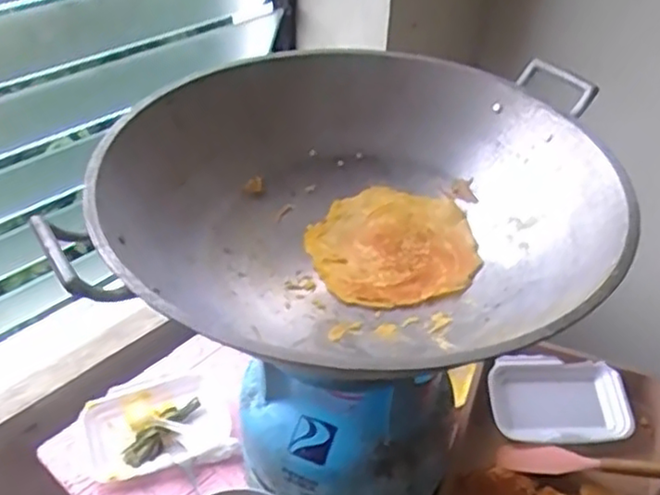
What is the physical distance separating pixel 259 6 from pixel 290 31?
0.094 metres

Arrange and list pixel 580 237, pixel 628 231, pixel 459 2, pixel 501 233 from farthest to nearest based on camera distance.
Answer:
pixel 459 2 > pixel 501 233 > pixel 580 237 > pixel 628 231

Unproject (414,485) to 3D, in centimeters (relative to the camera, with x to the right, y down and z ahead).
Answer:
(9.3, 26.2, 74.8)

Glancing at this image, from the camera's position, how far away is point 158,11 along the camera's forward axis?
1023 mm

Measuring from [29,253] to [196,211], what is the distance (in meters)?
0.351

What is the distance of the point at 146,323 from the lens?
1076 mm

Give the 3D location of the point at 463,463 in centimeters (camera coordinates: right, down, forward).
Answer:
(17.2, 28.0, 87.8)

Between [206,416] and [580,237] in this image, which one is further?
[206,416]

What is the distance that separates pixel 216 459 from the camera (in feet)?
2.862

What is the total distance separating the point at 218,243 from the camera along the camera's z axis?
0.668 m

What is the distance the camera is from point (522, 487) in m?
0.847

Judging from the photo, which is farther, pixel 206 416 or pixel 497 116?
pixel 206 416

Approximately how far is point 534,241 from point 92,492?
0.602 metres

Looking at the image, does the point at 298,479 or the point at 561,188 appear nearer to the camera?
the point at 561,188

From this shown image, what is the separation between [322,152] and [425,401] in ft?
0.981

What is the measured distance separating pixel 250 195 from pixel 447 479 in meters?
0.439

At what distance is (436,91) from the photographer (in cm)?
77.2

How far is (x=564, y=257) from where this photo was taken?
0.590 meters

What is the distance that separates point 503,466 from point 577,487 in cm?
9.1

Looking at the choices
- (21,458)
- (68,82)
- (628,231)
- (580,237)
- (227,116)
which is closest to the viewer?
(628,231)

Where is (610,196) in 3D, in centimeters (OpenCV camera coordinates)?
(23.9, -4.3, 57.9)

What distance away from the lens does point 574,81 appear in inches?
27.15

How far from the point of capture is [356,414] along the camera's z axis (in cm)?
71.1
